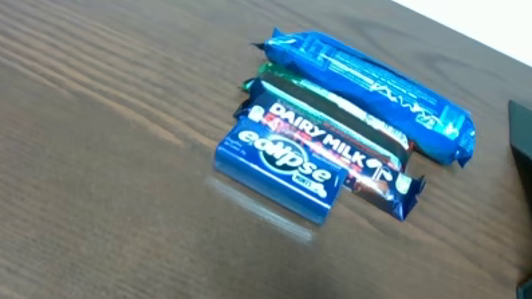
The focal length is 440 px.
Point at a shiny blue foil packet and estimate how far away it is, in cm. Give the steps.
Location: (338, 67)
Endpoints: (360, 108), (386, 65)
Size in the image = sqrt((386 - 360)**2 + (108 - 65)**2) = 50 px
Real size ~ 3.8 cm
Depth = focal length * real size / size in the image = 440 * 3.8 / 50 = 33.4 cm
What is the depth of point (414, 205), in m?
0.314
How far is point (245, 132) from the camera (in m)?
0.274
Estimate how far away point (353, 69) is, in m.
0.325
